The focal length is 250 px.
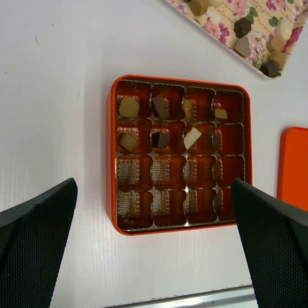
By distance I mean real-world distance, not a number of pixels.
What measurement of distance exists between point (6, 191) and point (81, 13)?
242 millimetres

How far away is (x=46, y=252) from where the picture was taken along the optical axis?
0.356 ft

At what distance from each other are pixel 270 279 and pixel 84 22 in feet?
1.142

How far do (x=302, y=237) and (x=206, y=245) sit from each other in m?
0.310

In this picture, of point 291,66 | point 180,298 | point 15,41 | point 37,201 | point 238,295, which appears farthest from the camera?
point 291,66

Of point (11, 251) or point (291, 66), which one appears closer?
point (11, 251)

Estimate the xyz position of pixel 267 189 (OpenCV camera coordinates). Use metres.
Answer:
(0.184, 0.056, 0.400)

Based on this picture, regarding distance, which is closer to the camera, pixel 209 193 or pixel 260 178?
pixel 209 193

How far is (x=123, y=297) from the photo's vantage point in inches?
12.92

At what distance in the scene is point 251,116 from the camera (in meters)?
0.398

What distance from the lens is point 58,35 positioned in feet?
1.046

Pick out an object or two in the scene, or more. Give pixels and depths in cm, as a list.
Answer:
- floral tray (210,26): 37.9 cm
- chocolate (192,136): 34.0 cm
- orange grid box (108,154): 29.9 cm

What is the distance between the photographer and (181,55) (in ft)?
1.202

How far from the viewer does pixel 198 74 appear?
37.4 centimetres

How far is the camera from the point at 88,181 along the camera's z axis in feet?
1.055

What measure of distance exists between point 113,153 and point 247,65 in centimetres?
26.2

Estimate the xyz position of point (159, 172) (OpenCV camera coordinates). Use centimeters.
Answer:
(0.8, 2.5, 33.6)

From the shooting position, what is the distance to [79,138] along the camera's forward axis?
0.321 m
